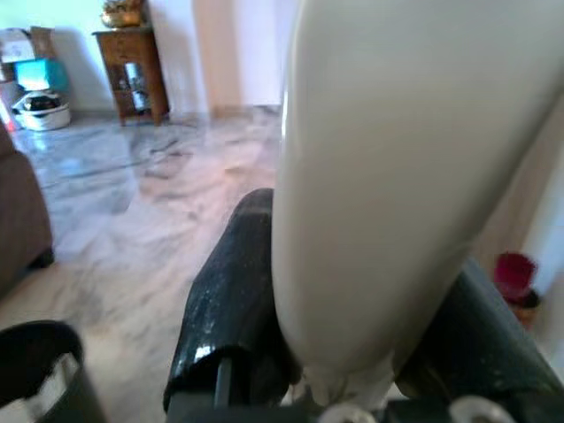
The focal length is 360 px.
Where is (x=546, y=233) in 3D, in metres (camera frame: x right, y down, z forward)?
(0.622, 0.051, 0.844)

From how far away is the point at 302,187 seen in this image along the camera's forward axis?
67 millimetres

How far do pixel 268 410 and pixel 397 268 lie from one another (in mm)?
42

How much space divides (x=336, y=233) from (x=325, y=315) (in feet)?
0.07

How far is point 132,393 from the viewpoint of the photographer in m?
0.88

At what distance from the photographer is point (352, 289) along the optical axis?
0.07m

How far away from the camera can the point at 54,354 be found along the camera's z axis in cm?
80.2

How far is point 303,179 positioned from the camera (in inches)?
2.62

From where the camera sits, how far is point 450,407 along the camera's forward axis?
7.1 centimetres

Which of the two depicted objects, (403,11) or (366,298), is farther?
(366,298)

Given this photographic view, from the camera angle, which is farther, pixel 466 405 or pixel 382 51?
pixel 466 405

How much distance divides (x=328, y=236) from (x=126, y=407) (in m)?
0.98

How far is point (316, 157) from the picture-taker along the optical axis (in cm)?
6.3

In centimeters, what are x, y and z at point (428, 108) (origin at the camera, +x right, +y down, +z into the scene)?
(2.1, -1.5, 5.3)

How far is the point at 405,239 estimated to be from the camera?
0.07 m

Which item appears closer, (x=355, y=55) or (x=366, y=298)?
(x=355, y=55)

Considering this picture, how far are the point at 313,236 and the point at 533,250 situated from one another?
3.376 ft

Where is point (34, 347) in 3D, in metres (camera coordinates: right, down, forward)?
(-0.539, 0.297, 0.787)

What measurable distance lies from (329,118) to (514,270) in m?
0.90

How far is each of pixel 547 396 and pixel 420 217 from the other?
0.05 meters

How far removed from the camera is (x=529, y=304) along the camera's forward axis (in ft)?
2.61
